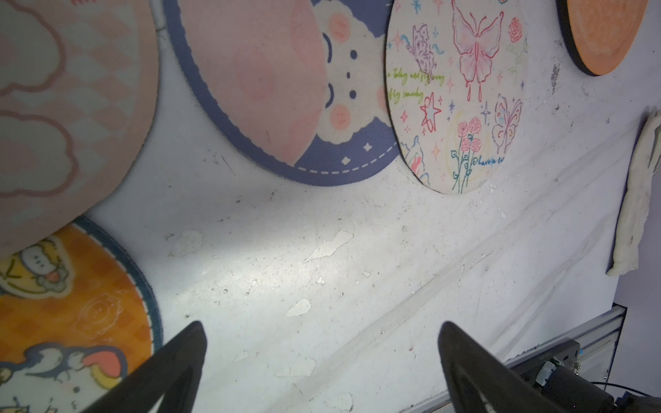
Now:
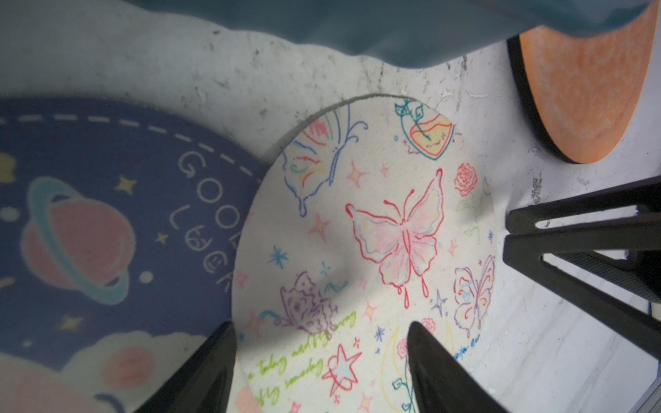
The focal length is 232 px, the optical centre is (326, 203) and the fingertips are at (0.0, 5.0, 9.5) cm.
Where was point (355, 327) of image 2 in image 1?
[441, 88]
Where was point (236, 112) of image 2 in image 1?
out of view
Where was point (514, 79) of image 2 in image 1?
out of view
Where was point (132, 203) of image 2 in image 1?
out of view
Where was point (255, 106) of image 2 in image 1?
out of view
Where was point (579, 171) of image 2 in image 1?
[583, 81]
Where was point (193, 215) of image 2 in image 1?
out of view
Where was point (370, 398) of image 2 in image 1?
[439, 150]
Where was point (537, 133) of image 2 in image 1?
[563, 30]
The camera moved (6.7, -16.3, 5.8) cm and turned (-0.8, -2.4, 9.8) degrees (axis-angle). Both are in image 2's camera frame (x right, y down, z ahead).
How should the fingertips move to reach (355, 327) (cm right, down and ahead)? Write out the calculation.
Same point in image 1: (441, 88)
Lens distortion: small
Corrected for the turn = (441, 88) rotated by (0.8, 2.4, -9.8) degrees = (432, 62)
Parallax in y = 62 − 327 = -265 px
Pixels from centre = 62 − 203 = -141 px
Depth = (focal length × move down − pixels from centre × move ahead) ÷ parallax = (232 × (-16.3) − (-141) × 5.8) ÷ (-265) = (-3781.6 − (-817.8)) ÷ (-265) = -2963.8 ÷ (-265) = 11.2 cm
Right of the camera ≈ 1.4 cm
Down from the camera ≈ 5.6 cm
Offset = (right, down, depth) − fingertips = (1.4, 5.6, 11.2) − (0.0, 5.0, 9.5) = (1.4, 0.6, 1.7) cm
If I closed now, would that point be between the fingertips? maybe
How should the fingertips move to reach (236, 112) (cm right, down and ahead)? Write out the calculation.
Same point in image 1: out of view, so can't triangulate
Depth by eye ≈ 9.0 cm
Right of the camera ≈ -3.5 cm
Down from the camera ≈ -3.3 cm
Offset = (right, down, depth) − fingertips = (-3.5, -3.3, 9.0) − (0.0, 5.0, 9.5) = (-3.5, -8.3, -0.5) cm
If I closed now, would that point be between the fingertips? no
